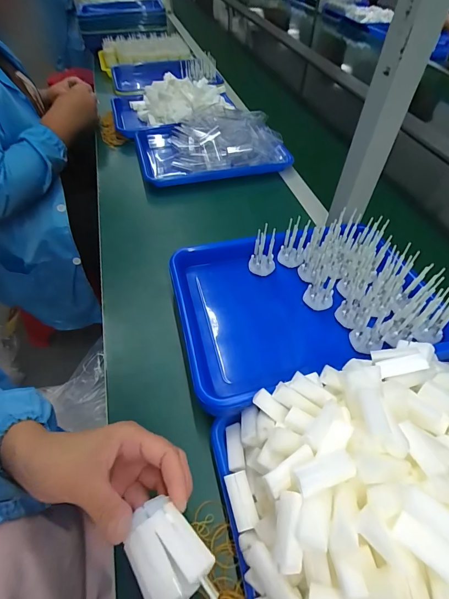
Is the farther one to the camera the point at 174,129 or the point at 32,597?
the point at 174,129

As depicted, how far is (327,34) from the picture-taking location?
2248mm

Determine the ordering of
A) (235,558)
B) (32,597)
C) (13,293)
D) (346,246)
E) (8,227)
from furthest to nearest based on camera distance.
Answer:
1. (13,293)
2. (8,227)
3. (346,246)
4. (235,558)
5. (32,597)

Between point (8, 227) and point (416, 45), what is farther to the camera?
point (8, 227)

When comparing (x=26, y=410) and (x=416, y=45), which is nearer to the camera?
(x=26, y=410)

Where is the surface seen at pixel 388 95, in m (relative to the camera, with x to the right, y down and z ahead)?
(0.205, -0.255, 0.404)

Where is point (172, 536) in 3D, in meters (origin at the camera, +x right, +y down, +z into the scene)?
(-0.034, 0.155, 0.212)

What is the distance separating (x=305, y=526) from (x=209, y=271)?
34.9 cm

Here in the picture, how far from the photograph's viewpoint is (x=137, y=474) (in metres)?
0.275

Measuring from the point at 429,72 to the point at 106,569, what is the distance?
2.033 meters

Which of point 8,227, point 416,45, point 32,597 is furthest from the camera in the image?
point 8,227

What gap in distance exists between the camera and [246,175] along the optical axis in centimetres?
72.2

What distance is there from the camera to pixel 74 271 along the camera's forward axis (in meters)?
0.903

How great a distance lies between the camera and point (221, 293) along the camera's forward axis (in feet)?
1.687

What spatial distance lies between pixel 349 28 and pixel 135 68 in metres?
1.480

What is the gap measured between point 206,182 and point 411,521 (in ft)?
2.130

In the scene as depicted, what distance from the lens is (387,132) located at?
44.7 centimetres

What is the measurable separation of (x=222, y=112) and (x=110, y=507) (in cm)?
82.6

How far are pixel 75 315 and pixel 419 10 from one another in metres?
1.047

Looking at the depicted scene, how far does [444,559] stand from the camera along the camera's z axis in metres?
0.202

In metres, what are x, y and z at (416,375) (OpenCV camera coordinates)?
(0.194, 0.076, 0.325)

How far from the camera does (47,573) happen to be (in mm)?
273

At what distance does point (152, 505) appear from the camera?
22.1 centimetres
